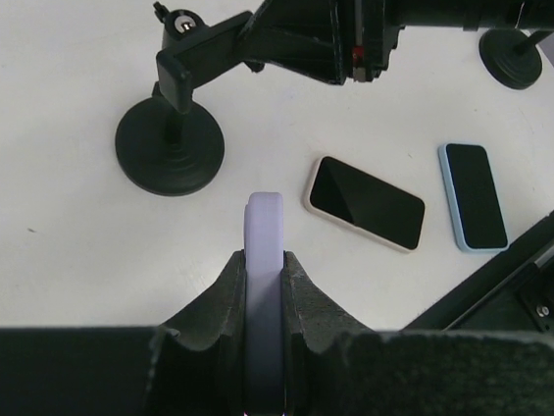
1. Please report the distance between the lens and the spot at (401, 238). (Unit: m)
Close to 0.455 meters.
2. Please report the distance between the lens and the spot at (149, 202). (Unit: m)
Close to 0.385 meters.
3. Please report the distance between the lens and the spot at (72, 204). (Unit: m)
Close to 0.361 meters.
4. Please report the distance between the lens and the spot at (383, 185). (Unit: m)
Close to 0.468 meters.
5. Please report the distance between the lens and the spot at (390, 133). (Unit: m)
Close to 0.508 meters.
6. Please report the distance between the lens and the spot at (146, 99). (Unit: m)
Close to 0.405 meters.
